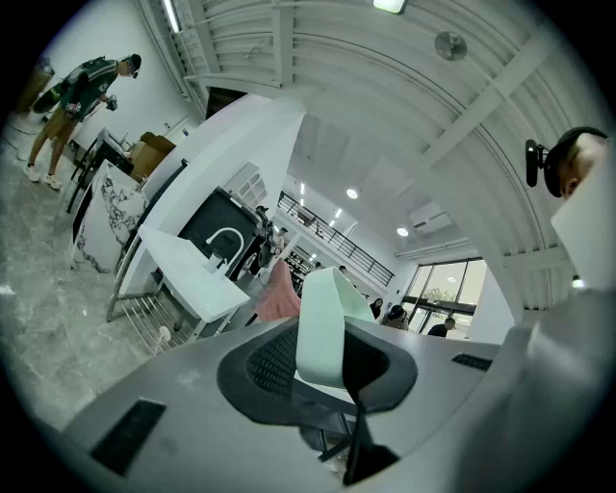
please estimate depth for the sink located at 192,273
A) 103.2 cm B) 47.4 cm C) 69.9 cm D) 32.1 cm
C
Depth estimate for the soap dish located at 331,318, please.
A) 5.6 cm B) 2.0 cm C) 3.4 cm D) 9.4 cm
D
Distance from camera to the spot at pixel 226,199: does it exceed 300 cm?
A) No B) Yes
A
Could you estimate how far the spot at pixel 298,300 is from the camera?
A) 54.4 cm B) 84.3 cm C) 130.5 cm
C
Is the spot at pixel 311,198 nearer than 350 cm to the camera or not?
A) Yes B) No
B
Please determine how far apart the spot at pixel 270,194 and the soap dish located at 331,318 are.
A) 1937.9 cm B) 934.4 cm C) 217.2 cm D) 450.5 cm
D
